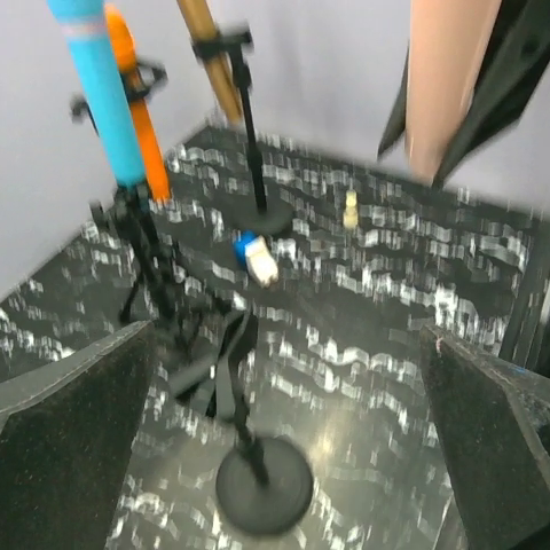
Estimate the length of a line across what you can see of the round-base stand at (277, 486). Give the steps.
Real size ≈ 11.1 cm
Edge pixels: (215, 486), (313, 486)
Size in the image = 313 - 215 = 98 px
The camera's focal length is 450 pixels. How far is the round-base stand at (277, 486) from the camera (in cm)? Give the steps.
Depth = focal length × real size / size in the image = 450 × 11.1 / 98 = 51.0 cm
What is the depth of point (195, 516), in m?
0.492
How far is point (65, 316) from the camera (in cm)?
67.6
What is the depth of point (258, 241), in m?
0.692
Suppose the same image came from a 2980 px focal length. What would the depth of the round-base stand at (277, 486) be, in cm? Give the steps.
Depth = focal length × real size / size in the image = 2980 × 11.1 / 98 = 337.5 cm
